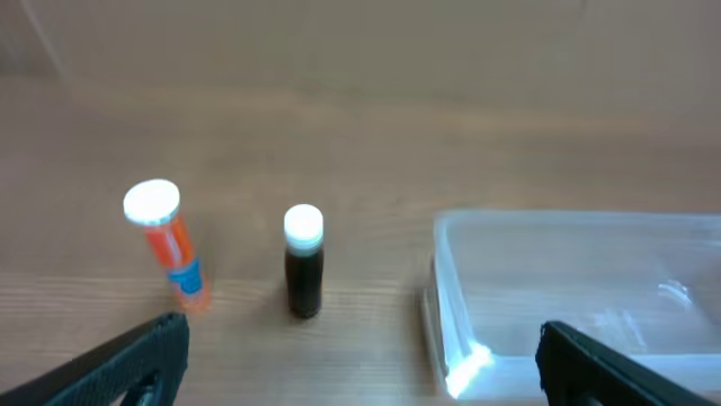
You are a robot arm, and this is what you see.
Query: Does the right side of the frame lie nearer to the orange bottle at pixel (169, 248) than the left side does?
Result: no
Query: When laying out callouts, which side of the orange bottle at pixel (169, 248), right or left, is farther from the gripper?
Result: left
